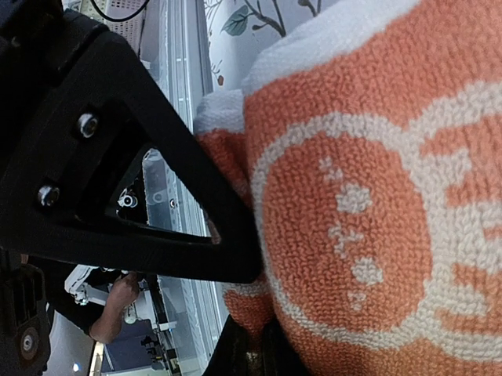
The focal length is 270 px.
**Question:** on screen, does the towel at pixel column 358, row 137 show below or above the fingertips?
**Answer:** above

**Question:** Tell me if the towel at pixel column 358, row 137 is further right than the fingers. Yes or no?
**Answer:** yes

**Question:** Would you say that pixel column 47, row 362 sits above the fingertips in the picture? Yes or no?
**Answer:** no

